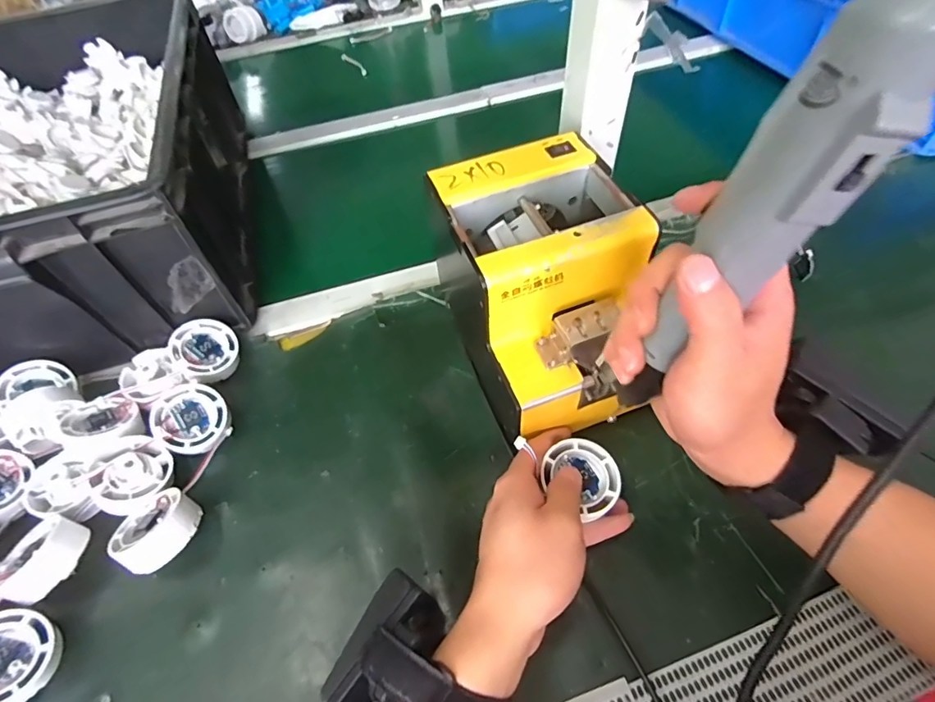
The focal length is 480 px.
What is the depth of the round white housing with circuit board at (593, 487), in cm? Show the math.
Edge pixels: (549, 448), (616, 504)
Real size ≈ 6.0 cm
Size in the image = √((616 − 549)² + (504 − 448)²) = 87 px
Depth = focal length × real size ÷ size in the image = 480 × 6.0 ÷ 87 = 33.1 cm
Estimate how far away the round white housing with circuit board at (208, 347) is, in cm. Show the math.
Edge pixels: (167, 347), (240, 347)
Real size ≈ 6.6 cm
Size in the image = 240 − 167 = 73 px
Depth = focal length × real size ÷ size in the image = 480 × 6.6 ÷ 73 = 43.4 cm
